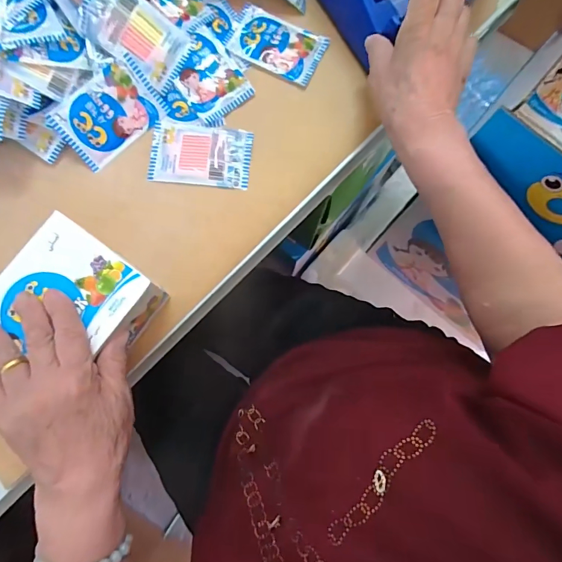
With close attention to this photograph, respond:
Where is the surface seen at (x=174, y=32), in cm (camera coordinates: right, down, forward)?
(-11.1, -25.8, 40.7)

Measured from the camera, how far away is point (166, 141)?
0.409 meters

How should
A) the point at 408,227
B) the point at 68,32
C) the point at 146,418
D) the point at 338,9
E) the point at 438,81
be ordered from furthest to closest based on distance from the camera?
the point at 408,227 → the point at 146,418 → the point at 338,9 → the point at 68,32 → the point at 438,81

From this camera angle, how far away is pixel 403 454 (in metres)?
0.212

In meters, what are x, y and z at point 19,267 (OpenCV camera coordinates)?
(-0.214, -0.010, 0.307)

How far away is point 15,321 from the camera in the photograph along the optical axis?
0.983 ft

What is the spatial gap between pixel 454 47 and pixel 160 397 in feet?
1.666

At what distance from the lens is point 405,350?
413 mm

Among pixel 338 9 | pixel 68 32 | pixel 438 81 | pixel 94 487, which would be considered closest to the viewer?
pixel 94 487

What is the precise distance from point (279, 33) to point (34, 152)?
0.959 feet

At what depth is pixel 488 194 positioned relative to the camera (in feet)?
1.096

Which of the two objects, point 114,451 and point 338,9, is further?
point 338,9

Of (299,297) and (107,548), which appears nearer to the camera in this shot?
(107,548)

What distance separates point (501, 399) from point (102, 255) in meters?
0.300

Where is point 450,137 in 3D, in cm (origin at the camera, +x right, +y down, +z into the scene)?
(14.4, -12.3, 34.2)

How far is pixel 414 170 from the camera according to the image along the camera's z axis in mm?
355

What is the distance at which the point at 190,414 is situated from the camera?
0.514 m

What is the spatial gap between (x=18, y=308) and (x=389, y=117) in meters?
0.350

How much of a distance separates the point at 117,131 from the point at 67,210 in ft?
0.318

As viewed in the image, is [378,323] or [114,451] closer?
[114,451]

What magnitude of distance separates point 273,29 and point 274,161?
147 millimetres

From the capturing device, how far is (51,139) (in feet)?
1.297

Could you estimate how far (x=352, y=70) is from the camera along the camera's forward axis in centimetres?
43.7
